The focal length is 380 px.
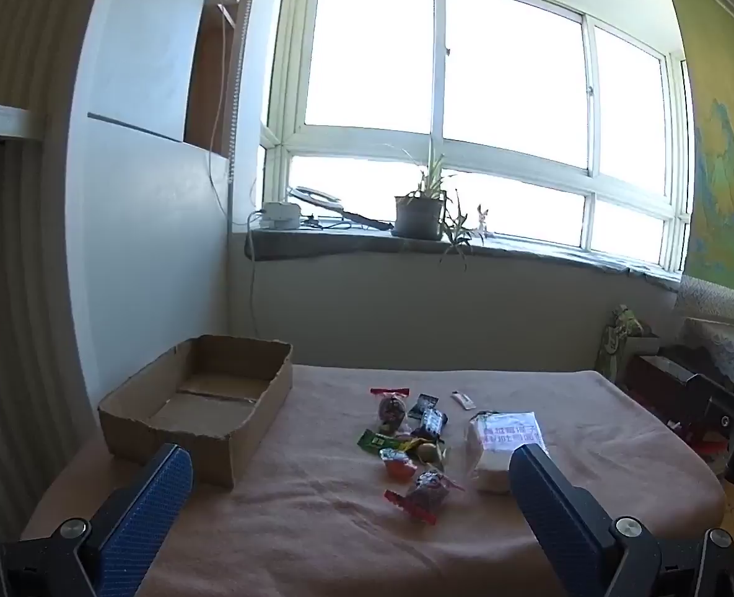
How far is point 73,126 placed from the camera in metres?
0.279

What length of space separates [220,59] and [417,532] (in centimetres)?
105.9

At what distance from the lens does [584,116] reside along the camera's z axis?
5.533ft

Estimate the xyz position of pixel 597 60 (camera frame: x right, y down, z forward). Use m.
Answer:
(1.328, -1.409, 1.582)

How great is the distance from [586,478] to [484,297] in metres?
0.720

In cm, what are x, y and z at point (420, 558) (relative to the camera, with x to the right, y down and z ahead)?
(4.3, 19.7, 24.0)

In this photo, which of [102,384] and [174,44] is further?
[174,44]

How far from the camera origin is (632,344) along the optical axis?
0.967 m

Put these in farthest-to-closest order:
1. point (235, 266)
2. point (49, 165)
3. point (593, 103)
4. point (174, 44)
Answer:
point (593, 103), point (235, 266), point (174, 44), point (49, 165)

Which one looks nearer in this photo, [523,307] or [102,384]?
[102,384]

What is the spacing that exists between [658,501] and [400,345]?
789mm

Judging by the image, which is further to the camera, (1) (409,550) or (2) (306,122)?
(2) (306,122)

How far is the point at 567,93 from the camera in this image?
165.1 centimetres

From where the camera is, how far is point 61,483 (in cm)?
25.3

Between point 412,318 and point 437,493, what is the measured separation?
73.5 cm

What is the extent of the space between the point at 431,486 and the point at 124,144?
1.772 feet

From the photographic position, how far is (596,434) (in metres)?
0.421

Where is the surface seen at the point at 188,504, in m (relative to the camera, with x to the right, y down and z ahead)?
(-0.159, 0.181, 0.276)

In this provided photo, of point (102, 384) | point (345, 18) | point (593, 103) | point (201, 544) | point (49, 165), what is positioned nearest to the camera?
point (201, 544)

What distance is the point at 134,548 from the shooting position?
60 mm

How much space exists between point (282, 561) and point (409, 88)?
6.050ft

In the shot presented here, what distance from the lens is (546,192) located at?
1766 millimetres

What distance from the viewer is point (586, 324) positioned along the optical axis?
1066 millimetres
